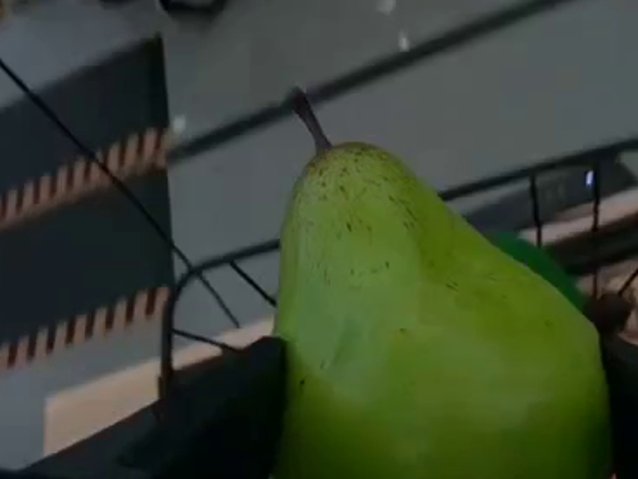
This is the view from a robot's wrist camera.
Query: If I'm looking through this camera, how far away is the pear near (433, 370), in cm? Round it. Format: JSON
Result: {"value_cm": 8}
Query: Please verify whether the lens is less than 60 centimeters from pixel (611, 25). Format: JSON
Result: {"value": false}
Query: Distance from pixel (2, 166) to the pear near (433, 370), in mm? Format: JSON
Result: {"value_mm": 2232}
